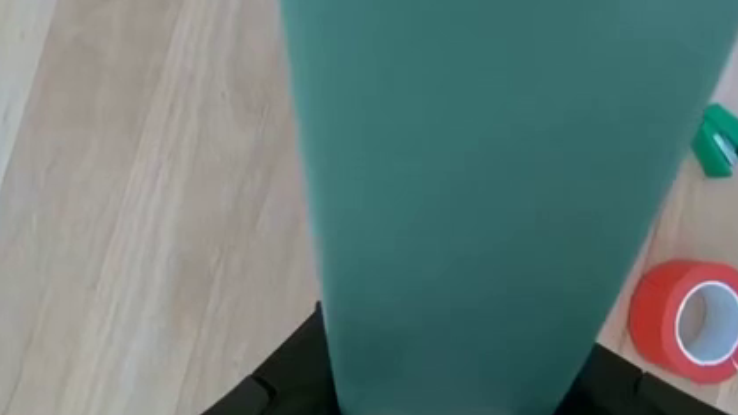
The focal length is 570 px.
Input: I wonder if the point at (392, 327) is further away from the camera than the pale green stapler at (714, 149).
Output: no
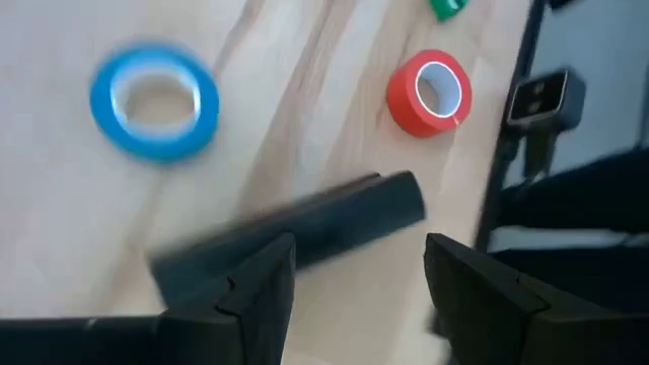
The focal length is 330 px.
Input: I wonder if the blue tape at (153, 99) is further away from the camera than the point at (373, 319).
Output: no
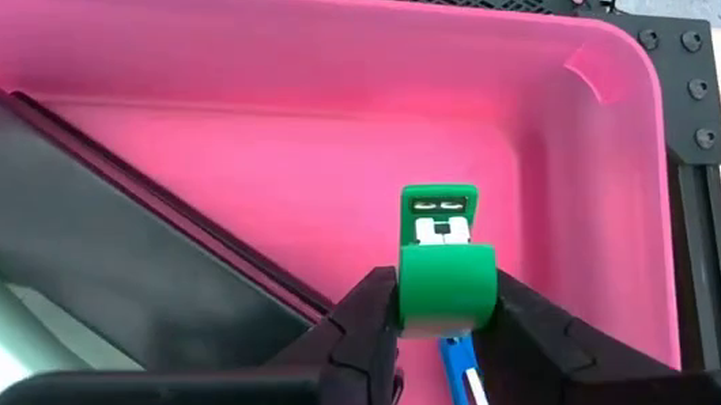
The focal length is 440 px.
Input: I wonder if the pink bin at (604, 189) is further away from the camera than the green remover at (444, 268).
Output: yes
